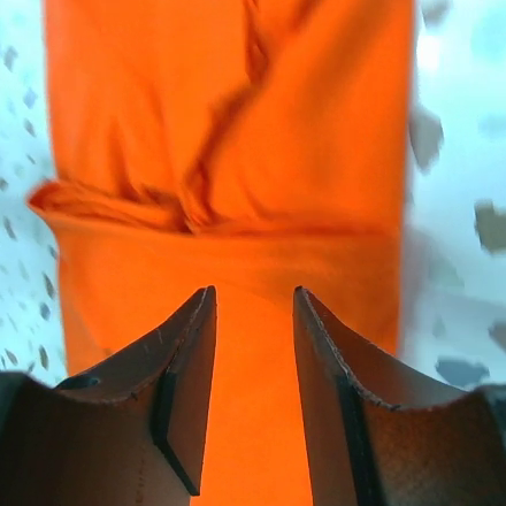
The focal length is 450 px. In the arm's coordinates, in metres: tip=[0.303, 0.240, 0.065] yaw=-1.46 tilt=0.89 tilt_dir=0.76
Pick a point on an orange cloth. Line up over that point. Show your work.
Orange cloth: pixel (229, 99)
Where the gripper would land: (321, 270)
Error right in the image ≈ -0.046 m
Error up in the image ≈ 0.069 m
Image right, in the arm's axes = (cos(yaw), sin(yaw)) = (cos(-1.46), sin(-1.46)) = (0.111, -0.994)
Image up, in the arm's axes = (-sin(yaw), cos(yaw)) = (0.994, 0.111)
Move = error right * image right + error up * image up = -0.046 * (0.111, -0.994) + 0.069 * (0.994, 0.111) = (0.063, 0.053) m
Goal = tip + move = (0.303, 0.240) + (0.063, 0.053) = (0.366, 0.293) m
Distance to move = sqrt(0.063^2 + 0.053^2) = 0.082 m
Lined up before the move (within 0.02 m)? 0.082 >= 0.02, so no
